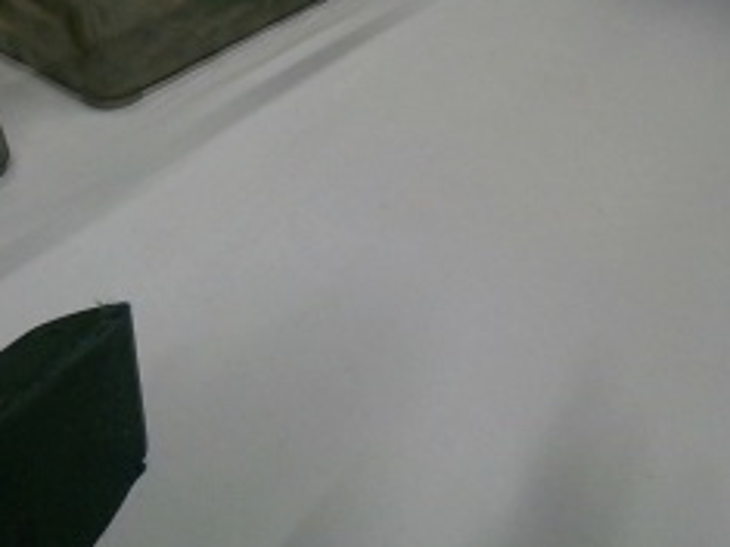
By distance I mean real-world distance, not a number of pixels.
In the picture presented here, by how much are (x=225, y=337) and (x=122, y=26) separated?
10.7cm

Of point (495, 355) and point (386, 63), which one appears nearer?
point (495, 355)

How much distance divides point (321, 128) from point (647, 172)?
113 millimetres

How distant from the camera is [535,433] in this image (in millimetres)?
153

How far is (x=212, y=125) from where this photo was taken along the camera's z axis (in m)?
0.220

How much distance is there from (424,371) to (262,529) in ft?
0.172

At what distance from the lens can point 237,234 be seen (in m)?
0.188

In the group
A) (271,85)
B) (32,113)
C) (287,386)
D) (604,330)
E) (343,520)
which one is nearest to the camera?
(343,520)

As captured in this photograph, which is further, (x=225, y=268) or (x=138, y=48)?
(x=138, y=48)

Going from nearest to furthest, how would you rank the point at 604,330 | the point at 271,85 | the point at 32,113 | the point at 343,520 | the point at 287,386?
the point at 343,520
the point at 287,386
the point at 604,330
the point at 32,113
the point at 271,85

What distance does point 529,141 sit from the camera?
23.4cm

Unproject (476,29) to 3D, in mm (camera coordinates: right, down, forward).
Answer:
(48, -104, 286)

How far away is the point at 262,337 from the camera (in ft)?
0.540

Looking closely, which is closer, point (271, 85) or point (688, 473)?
point (688, 473)

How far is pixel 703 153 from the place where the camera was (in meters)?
0.240

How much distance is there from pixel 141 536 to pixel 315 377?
4.9 cm

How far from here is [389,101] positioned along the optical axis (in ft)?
0.793

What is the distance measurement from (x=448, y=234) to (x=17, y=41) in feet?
0.501

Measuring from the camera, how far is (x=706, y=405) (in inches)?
6.42

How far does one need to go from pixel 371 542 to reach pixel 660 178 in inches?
6.42

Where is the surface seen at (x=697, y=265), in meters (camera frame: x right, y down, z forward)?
(0.101, -0.002, 0.199)

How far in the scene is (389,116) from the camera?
0.235 metres

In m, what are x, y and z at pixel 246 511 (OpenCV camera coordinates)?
(-0.023, 0.047, 0.135)
